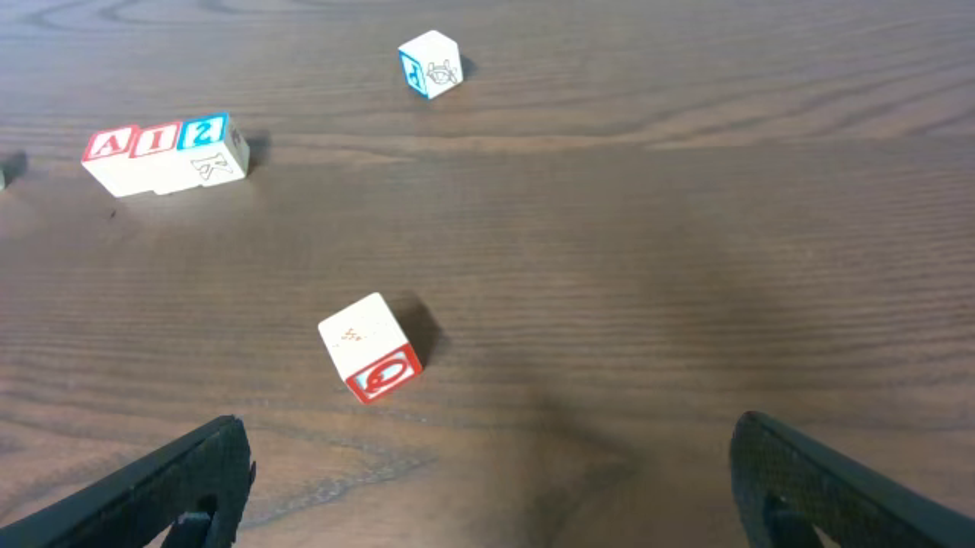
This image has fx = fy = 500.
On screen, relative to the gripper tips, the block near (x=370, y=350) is higher.
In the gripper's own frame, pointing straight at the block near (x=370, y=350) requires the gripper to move down.
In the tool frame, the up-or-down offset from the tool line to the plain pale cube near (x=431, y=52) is 6.8 cm up.
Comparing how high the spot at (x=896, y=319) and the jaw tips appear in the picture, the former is higher.
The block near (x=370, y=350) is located 11.3 cm from the end effector's fingertips.
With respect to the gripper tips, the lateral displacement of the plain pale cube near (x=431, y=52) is 3.5 cm left.
